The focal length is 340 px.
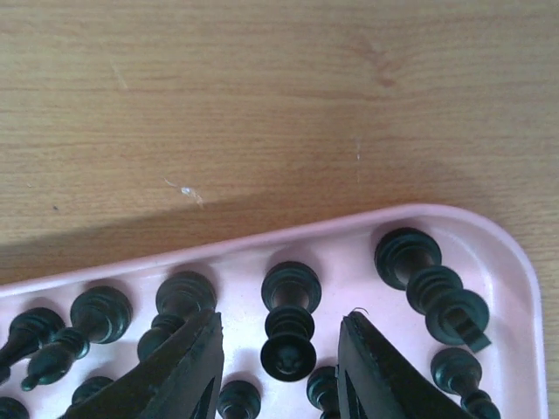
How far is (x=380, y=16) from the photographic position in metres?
0.10

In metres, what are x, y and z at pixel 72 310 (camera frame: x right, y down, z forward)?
(-0.068, 0.033, 0.111)

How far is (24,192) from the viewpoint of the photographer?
0.368ft

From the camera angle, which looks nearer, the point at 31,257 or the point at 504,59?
the point at 504,59

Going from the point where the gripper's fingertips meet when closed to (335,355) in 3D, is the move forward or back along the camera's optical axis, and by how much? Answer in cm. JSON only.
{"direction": "forward", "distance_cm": 2.2}

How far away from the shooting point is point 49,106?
0.345 feet

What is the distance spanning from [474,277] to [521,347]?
0.083ft

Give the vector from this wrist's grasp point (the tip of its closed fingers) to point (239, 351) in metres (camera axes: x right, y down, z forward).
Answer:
(-0.015, 0.016, 0.023)

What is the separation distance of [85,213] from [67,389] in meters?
0.07

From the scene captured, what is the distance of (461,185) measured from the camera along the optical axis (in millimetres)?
105

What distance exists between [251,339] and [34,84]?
0.11 metres

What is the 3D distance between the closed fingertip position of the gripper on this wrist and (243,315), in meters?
0.02

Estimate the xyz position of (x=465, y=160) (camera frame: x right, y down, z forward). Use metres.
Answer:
(0.056, -0.015, 0.103)

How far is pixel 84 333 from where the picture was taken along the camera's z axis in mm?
101

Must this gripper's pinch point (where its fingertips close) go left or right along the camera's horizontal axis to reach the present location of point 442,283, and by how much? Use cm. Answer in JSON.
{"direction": "right", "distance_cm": 3.6}

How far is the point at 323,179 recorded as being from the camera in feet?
0.35

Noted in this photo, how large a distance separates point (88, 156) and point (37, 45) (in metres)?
0.04

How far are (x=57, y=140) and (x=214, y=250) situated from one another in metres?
0.06

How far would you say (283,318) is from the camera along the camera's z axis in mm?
85

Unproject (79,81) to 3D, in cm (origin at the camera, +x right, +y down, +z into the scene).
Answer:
(-6.1, -3.9, 10.3)

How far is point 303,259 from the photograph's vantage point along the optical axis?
109 millimetres

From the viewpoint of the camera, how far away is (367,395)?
6.5cm
